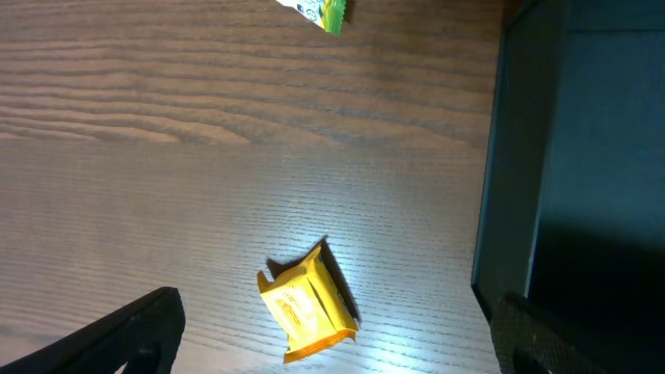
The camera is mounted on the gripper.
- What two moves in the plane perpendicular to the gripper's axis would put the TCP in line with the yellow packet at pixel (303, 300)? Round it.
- Left 2 centimetres and down 11 centimetres.
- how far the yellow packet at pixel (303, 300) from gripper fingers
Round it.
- Around 16 centimetres.
